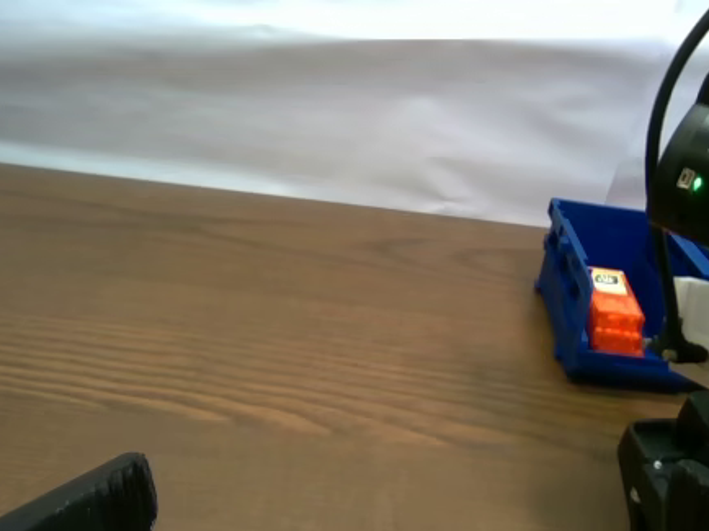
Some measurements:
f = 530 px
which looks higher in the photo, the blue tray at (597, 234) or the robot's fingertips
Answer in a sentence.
The blue tray at (597, 234) is higher in the photo.
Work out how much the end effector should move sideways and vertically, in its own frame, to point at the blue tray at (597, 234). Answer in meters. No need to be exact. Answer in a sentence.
To center the blue tray at (597, 234) on the tool axis, the gripper moves 0.16 m to the right and 0.09 m down.
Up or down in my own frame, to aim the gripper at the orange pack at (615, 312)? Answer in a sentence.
For pointing at the orange pack at (615, 312), the required vertical shift in the tool frame is down.
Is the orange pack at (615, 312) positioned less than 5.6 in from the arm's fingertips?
No
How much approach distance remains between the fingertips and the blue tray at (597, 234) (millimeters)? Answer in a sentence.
The forward distance from the fingertips along the tool axis to the blue tray at (597, 234) is 398 mm.
